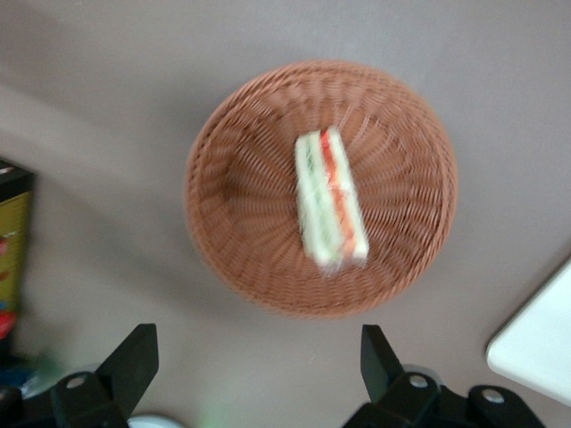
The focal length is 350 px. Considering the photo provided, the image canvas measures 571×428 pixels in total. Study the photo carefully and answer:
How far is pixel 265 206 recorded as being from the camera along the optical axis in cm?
42.4

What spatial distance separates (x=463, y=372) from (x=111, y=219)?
55.7 centimetres

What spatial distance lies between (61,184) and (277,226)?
0.282m

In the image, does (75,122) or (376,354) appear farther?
(75,122)

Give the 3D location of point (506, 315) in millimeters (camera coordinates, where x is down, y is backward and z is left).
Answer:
(135, -480, -305)

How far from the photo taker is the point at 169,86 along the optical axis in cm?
38.6

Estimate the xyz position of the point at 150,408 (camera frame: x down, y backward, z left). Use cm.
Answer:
(33.0, -59.6, 23.8)

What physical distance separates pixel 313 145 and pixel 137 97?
210mm

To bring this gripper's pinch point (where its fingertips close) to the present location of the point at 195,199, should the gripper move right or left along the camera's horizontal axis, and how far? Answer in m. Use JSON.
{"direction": "left", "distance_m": 0.089}

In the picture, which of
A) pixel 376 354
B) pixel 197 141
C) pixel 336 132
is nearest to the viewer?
pixel 376 354

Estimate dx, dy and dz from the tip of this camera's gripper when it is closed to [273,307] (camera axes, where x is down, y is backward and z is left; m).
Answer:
(0.057, -0.263, 0.006)

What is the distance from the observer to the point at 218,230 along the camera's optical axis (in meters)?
0.413

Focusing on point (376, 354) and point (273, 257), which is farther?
point (273, 257)

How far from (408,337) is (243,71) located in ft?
1.385

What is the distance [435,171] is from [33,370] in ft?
2.179

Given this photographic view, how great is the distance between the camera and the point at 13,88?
39.8 centimetres

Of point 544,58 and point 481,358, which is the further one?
point 481,358

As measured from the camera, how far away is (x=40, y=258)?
48.6cm

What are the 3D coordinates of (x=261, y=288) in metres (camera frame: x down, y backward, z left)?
(0.087, -0.431, 0.032)

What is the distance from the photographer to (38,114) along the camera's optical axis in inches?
16.05

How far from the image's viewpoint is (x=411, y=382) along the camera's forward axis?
10.2 centimetres

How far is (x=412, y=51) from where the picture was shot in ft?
1.176

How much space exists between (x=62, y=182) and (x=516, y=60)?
54.3 centimetres

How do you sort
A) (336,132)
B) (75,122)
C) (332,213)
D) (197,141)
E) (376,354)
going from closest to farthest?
(376,354)
(332,213)
(197,141)
(336,132)
(75,122)

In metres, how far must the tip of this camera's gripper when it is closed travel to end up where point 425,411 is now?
0.087

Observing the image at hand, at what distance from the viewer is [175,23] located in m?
0.362

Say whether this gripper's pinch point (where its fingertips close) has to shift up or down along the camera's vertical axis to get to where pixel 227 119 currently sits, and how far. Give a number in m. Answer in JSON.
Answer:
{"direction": "up", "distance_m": 0.152}
